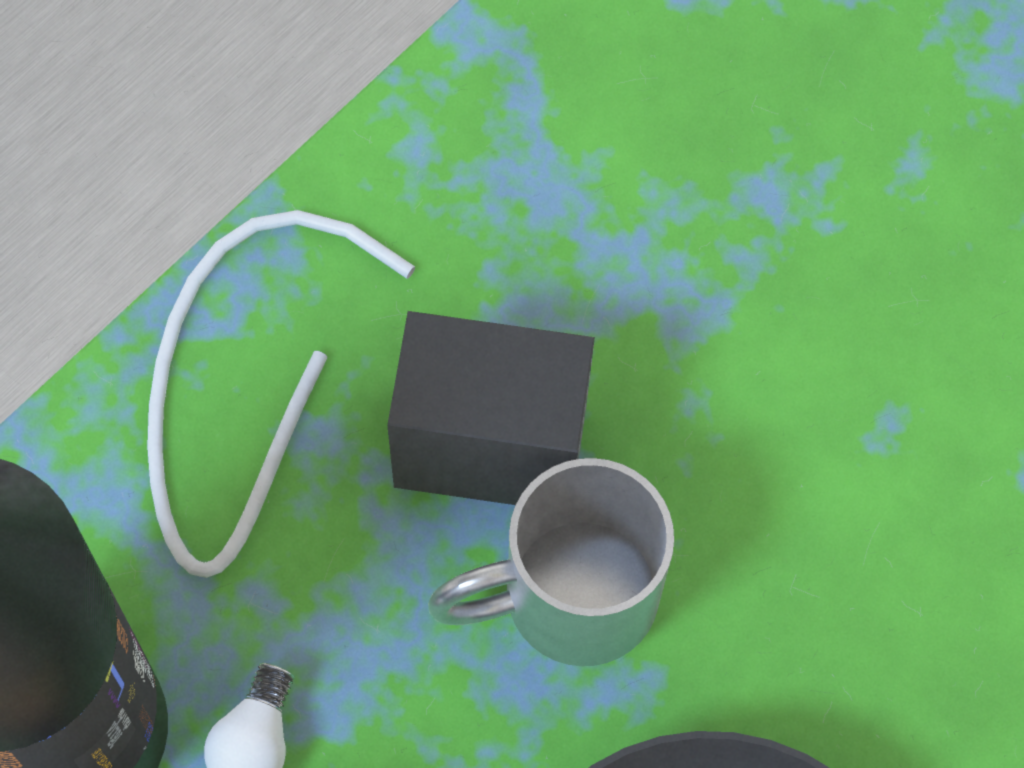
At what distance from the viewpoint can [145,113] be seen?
2.056m

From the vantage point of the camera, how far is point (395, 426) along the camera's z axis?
3.216 ft

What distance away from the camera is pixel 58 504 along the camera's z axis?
805 millimetres

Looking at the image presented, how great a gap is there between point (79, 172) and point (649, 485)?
1.167m

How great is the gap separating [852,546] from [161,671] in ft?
1.017

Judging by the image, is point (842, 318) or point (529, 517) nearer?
point (529, 517)

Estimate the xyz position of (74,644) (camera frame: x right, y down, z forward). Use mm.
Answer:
(-150, 89, 808)

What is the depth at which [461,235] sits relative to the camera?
1.103m

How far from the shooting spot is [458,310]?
1.089 m

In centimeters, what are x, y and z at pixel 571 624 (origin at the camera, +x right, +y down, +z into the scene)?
(2.4, 9.9, 96.8)

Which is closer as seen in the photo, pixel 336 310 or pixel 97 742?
pixel 97 742

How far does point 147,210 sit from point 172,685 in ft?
3.445

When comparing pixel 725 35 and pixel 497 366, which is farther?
pixel 725 35

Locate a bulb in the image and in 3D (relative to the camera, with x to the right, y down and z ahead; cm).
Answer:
[252, 725], at (-10.9, 14.3, 98.6)

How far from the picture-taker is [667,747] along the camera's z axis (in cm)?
96.8

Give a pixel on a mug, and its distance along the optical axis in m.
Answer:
(577, 560), 1.043 m

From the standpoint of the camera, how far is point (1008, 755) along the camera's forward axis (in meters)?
1.018

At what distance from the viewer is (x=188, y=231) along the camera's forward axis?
2.016m

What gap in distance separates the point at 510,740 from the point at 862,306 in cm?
26.1
